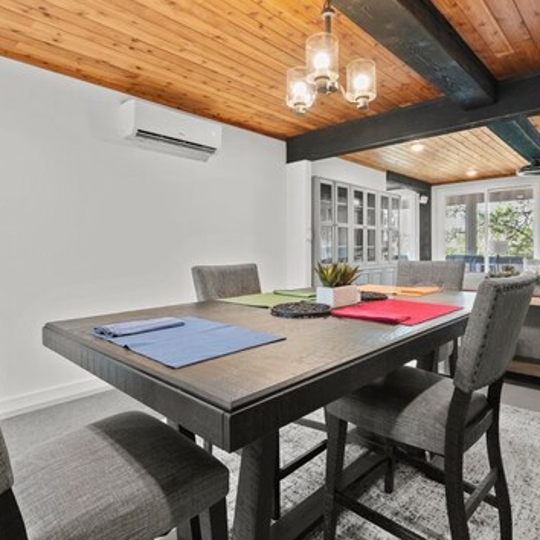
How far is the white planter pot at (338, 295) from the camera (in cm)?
171.9
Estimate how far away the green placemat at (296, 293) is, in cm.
216.2
